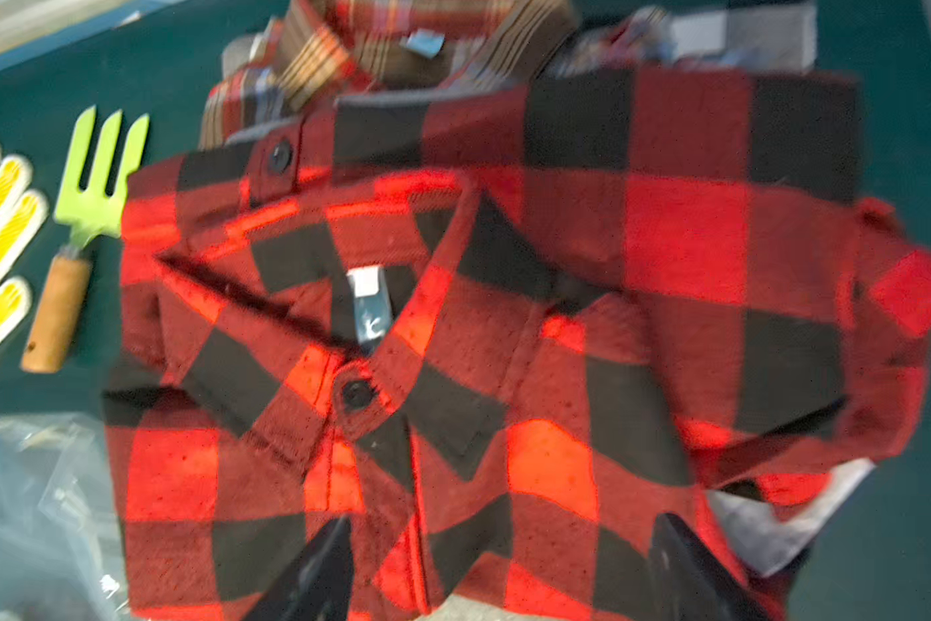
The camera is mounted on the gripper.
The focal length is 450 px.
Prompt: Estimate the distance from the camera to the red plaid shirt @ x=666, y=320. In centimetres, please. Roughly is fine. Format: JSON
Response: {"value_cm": 16}

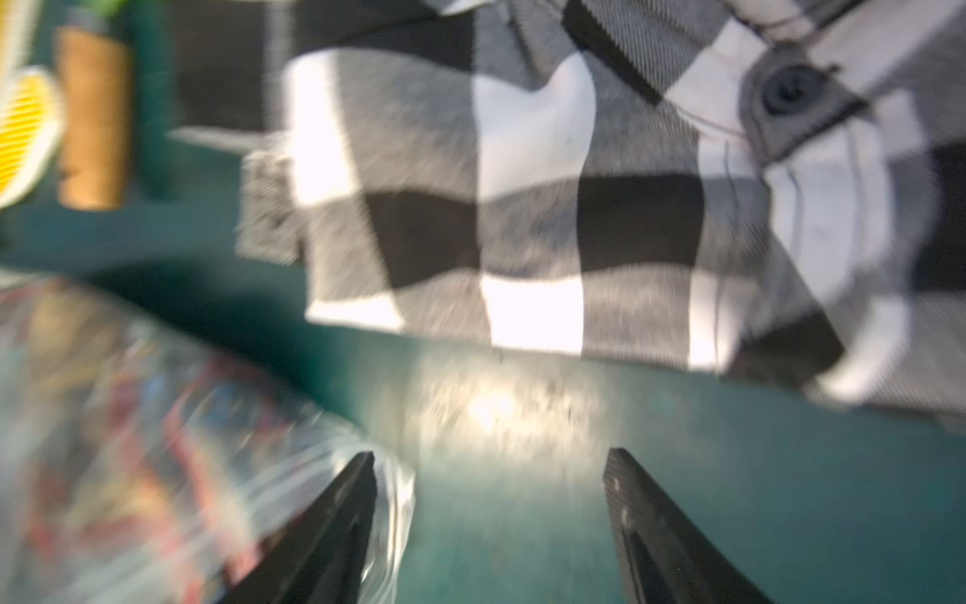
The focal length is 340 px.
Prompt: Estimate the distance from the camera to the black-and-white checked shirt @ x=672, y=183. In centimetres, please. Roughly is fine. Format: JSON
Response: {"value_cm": 12}

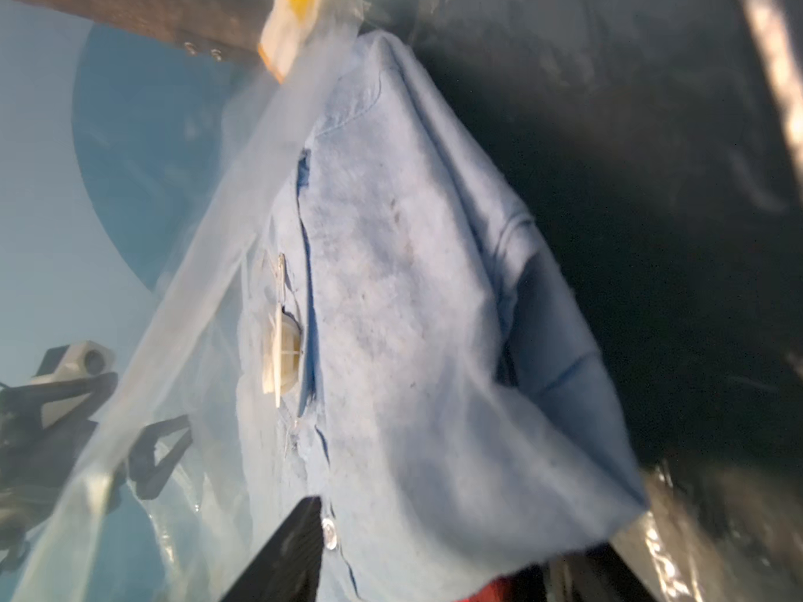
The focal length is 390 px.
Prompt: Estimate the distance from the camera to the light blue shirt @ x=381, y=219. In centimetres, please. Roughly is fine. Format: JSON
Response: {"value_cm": 12}

